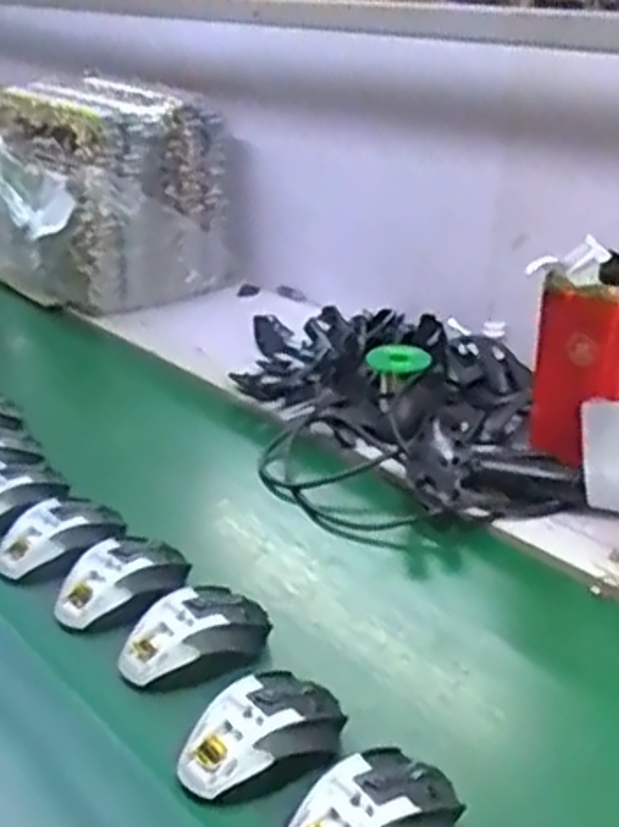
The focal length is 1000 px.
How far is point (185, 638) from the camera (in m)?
0.724
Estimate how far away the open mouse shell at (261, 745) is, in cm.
64.9
